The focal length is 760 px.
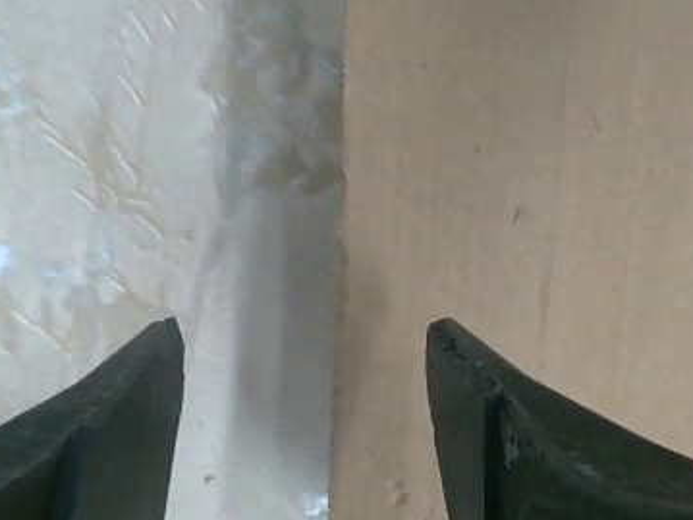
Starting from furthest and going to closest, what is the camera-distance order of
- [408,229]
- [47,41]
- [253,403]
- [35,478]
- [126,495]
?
[253,403]
[47,41]
[408,229]
[126,495]
[35,478]

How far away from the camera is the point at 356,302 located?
0.555 ft

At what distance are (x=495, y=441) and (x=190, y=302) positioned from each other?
13.2 cm

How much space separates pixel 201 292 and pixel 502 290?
0.084m

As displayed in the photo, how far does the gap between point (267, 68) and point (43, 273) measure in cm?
8.2

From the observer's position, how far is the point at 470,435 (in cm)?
11.0

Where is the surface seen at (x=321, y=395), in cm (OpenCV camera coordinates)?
(-0.8, 4.0, 22.6)

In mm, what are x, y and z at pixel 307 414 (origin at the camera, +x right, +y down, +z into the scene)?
(-12, 46, 226)

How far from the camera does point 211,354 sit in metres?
0.216

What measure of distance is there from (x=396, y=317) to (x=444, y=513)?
51mm

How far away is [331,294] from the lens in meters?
0.221

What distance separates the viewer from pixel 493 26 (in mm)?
162

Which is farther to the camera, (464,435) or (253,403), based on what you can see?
(253,403)

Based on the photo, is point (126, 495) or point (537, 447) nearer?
point (537, 447)

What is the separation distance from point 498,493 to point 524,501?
11mm

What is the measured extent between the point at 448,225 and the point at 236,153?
68 mm

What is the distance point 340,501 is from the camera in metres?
0.178

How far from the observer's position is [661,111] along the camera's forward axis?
0.580 feet

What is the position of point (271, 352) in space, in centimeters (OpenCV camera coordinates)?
(-2.2, 2.7, 22.0)

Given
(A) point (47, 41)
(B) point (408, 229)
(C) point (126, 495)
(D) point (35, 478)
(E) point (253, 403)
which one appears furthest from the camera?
(E) point (253, 403)

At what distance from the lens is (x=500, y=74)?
0.166m

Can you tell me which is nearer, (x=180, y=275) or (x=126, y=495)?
(x=126, y=495)

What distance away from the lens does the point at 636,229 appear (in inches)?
7.12
